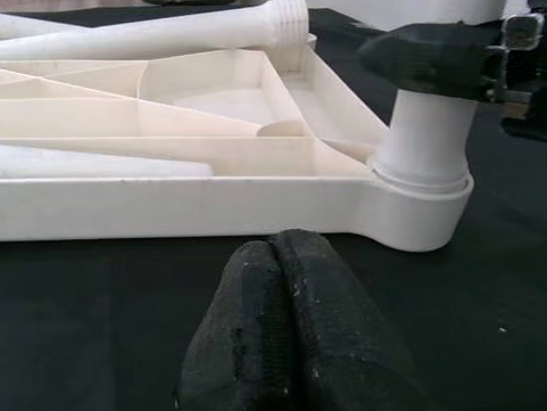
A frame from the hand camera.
what is distance of the spot at [395, 71] to the camera
In cm, please. No need to be exact. Digits only. 20
Estimate depth: the spot at [523, 410]. In cm, please. No need to be exact. Digits only. 18
depth check: the spot at [322, 335] beyond the spot at [30, 388]? No.
What is the depth value of the spot at [480, 363]? In cm, please. No need to be exact. Digits only. 20
Is the spot at [156, 239] or the spot at [457, 320] the nearer one? spot at [457, 320]
Give me the direct distance from the spot at [156, 239] to the spot at [395, 71]. In cm, please. No need to be exact. Digits only. 15
Next, the distance between the spot at [480, 363] and the spot at [322, 335]. In cm, please. No need to be exact. Digits only. 16
